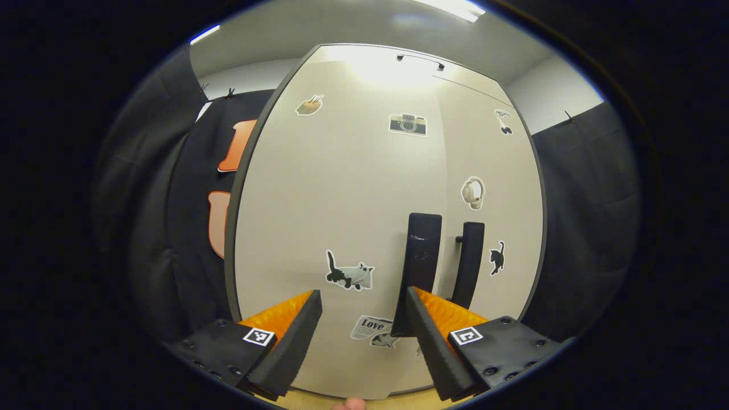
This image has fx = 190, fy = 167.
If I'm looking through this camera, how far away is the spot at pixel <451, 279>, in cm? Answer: Approx. 19.1 cm.
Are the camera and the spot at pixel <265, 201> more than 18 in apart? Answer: No.
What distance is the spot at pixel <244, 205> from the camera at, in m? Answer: Approx. 0.190 m.
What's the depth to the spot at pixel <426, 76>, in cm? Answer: Approx. 24.5 cm.
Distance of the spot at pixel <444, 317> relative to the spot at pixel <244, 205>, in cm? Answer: Approx. 23.8 cm.
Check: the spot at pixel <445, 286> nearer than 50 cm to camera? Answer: Yes.
